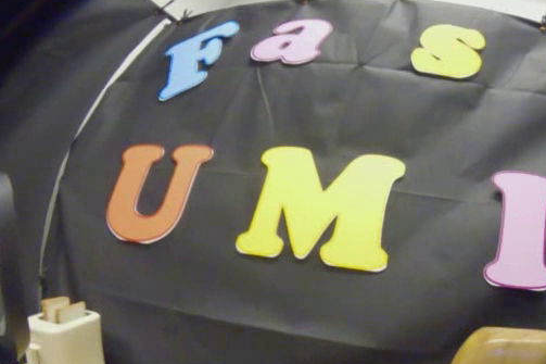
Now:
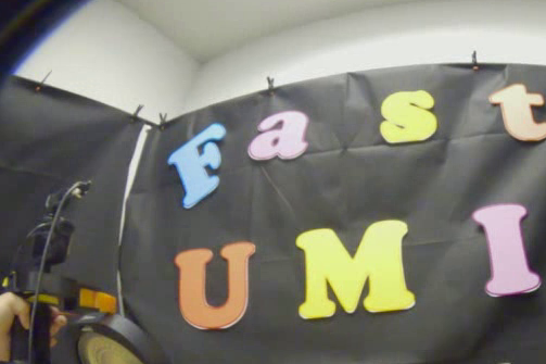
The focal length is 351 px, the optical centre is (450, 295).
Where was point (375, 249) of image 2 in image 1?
[355, 186]
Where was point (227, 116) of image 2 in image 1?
[248, 17]
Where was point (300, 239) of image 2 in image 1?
[267, 154]
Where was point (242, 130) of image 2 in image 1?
[256, 31]
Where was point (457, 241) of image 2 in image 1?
[464, 203]
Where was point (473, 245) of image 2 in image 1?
[483, 213]
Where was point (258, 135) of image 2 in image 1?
[270, 37]
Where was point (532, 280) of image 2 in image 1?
[544, 277]
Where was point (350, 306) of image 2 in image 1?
[301, 251]
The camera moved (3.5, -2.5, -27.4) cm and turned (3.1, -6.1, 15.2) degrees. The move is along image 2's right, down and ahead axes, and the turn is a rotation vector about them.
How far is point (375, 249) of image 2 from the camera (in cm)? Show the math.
Match in image 1: (355, 186)
Lens distortion: too large to triangulate
Depth by eye ≈ 109.0 cm
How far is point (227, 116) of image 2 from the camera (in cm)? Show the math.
Match in image 1: (248, 17)
Lens distortion: too large to triangulate
Depth by eye ≈ 109.1 cm
